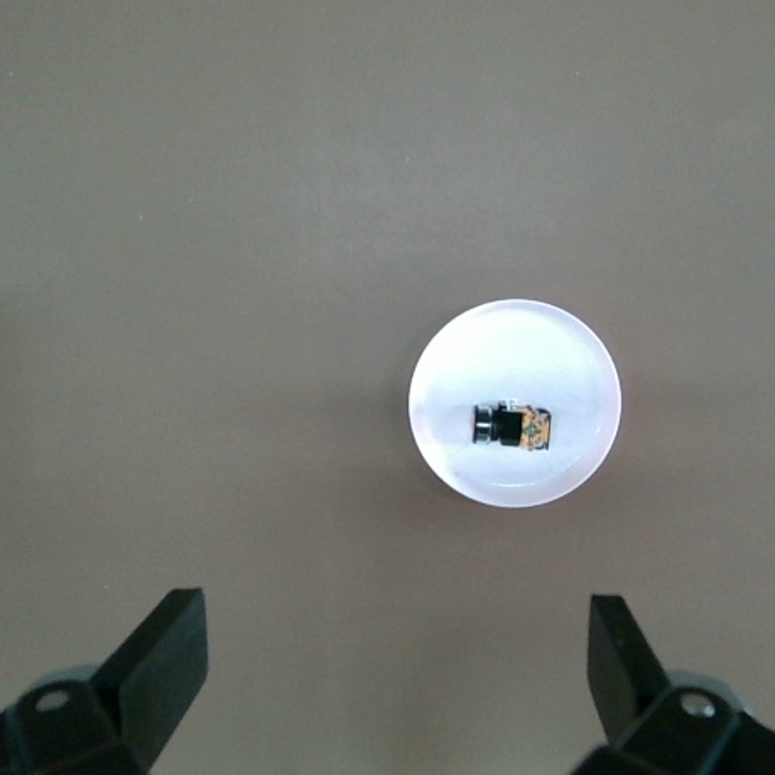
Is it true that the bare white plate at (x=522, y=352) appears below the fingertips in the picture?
no
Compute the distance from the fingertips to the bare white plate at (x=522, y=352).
16.9 inches
